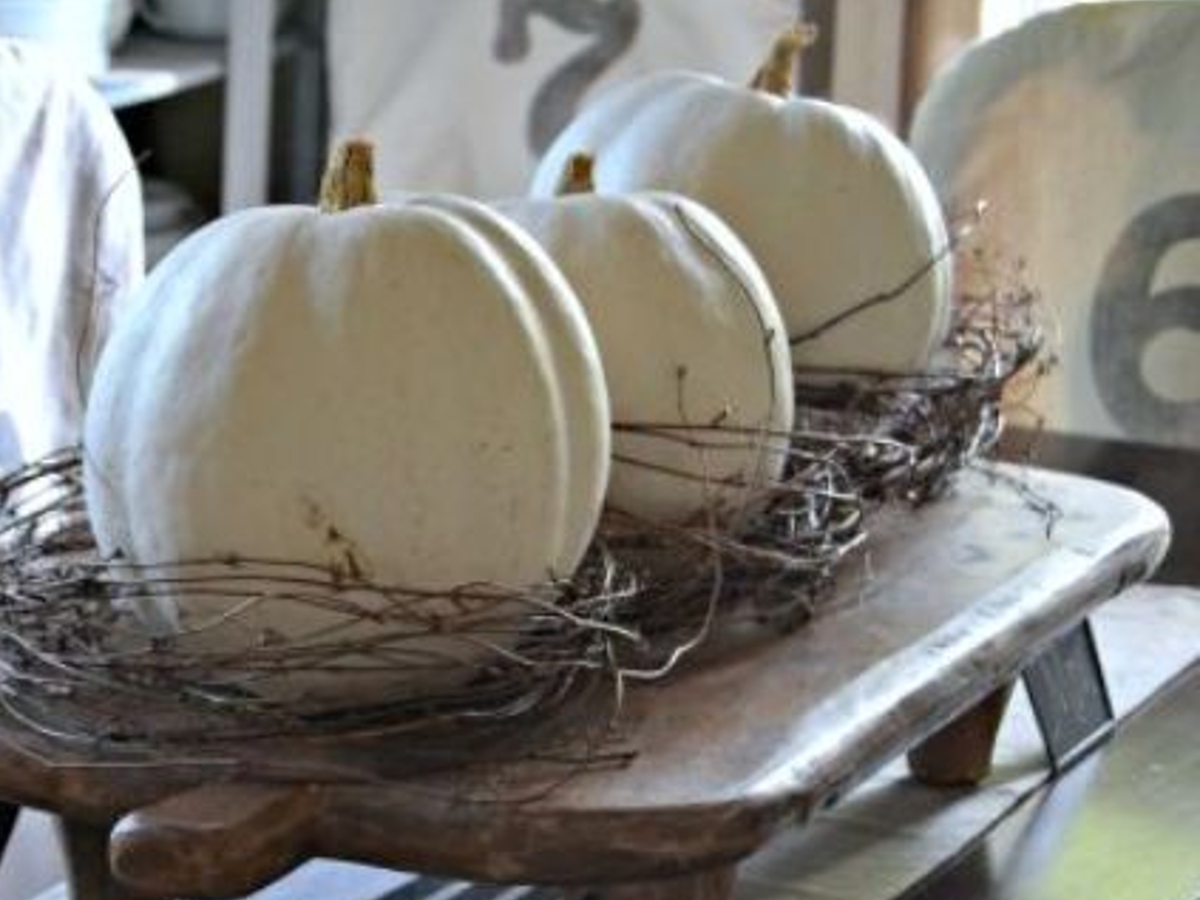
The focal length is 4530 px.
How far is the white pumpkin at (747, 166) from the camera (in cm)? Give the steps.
Opposite edges: (582, 107), (941, 344)
Physical size ~ 19.0 cm
Size in pixels = sqrt((941 - 582)**2 + (344 - 107)**2) = 430 px
Distance = focal length * physical size / size in pixels = 4530 * 19.0 / 430 = 200.2 cm
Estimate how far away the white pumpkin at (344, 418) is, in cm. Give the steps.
Opposite edges: (354, 141), (350, 692)
Physical size ~ 19.7 cm
Size in pixels = sqrt((354 - 350)**2 + (692 - 141)**2) = 551 px
Distance = focal length * physical size / size in pixels = 4530 * 19.7 / 551 = 162.0 cm
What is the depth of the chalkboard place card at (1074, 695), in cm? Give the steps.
Opposite edges: (1085, 618), (1055, 772)
Physical size ~ 7.1 cm
Size in pixels = sqrt((1085 - 1055)**2 + (772 - 618)**2) = 157 px
Distance = focal length * physical size / size in pixels = 4530 * 7.1 / 157 = 204.9 cm
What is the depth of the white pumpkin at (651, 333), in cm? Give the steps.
Opposite edges: (579, 153), (711, 510)
Physical size ~ 15.0 cm
Size in pixels = sqrt((711 - 579)**2 + (510 - 153)**2) = 381 px
Distance = focal length * physical size / size in pixels = 4530 * 15.0 / 381 = 178.3 cm
